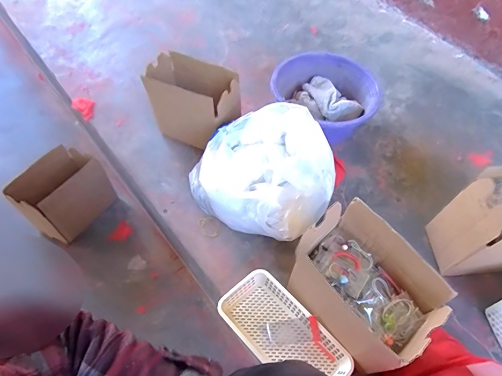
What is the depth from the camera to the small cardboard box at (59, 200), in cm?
86.8
